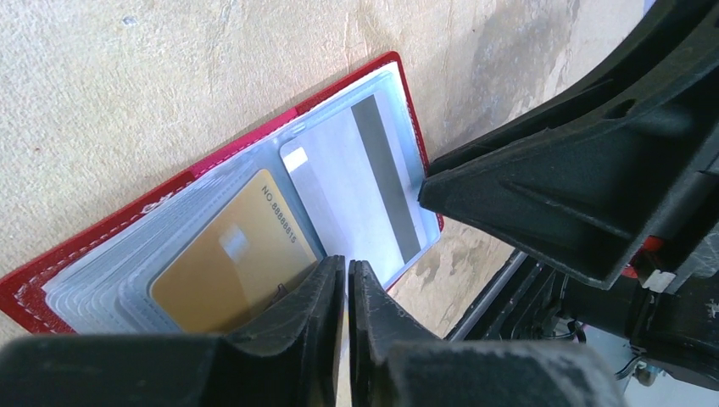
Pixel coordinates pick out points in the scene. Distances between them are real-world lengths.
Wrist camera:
> From point (447, 147), how far is point (507, 125)? No need to be exact.
Roughly 44 millimeters.
> Where along the depth axis is point (367, 269), counting from the camera? No need to be exact.
141 millimeters, roughly.
> Looking at this photo, is point (640, 297) or point (447, 147) farther from where the picture was taken?
It's point (640, 297).
> Farther one, point (657, 189) or point (507, 125)?
Point (507, 125), by depth.
> Please estimate how far point (640, 297) lies from point (88, 153). No need to be exact.
I'd say 360 millimeters.
